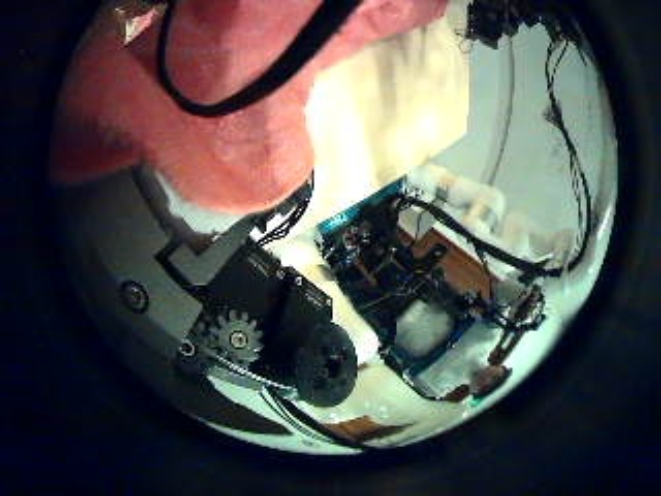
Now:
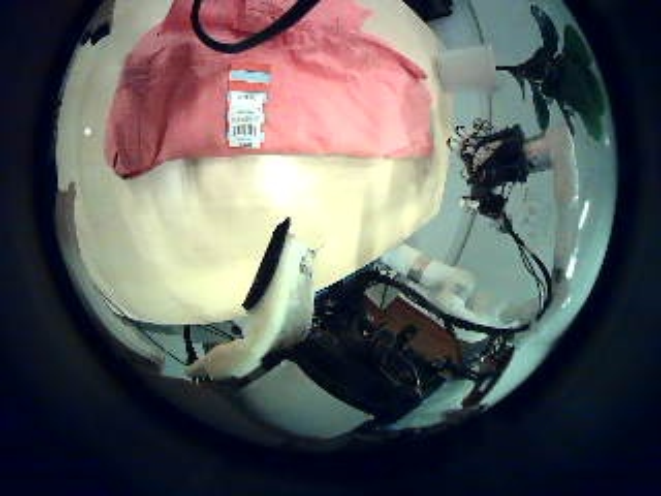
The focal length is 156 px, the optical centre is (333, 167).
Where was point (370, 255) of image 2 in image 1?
[392, 169]
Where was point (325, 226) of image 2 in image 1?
[340, 137]
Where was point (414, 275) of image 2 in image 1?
[441, 194]
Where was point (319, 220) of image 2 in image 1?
[333, 131]
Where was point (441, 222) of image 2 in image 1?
[470, 149]
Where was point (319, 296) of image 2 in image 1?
[350, 219]
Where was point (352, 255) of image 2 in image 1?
[374, 170]
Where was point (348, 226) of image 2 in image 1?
[364, 137]
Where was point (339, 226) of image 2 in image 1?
[356, 137]
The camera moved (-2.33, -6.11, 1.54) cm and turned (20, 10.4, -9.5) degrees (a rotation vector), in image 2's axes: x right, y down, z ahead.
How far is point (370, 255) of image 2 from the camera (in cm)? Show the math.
In image 1: (392, 169)
Lens distortion: too large to triangulate
Depth ~ 37.8 cm
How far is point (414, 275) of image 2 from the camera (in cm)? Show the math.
In image 1: (441, 194)
Lens distortion: too large to triangulate
Depth ~ 37.5 cm
